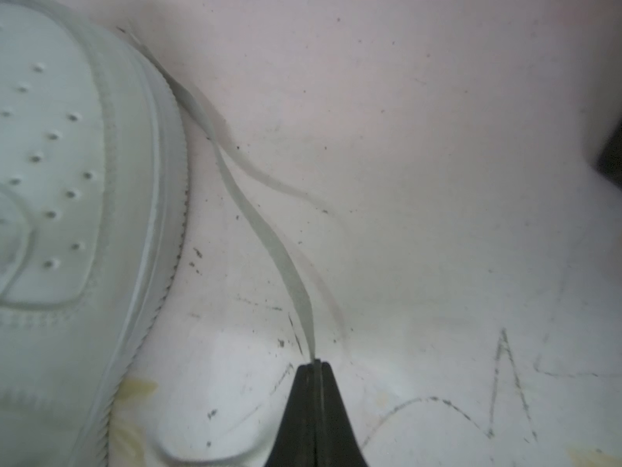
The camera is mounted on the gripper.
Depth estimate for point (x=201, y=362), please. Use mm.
127

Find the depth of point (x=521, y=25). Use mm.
134

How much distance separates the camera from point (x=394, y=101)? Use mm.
132

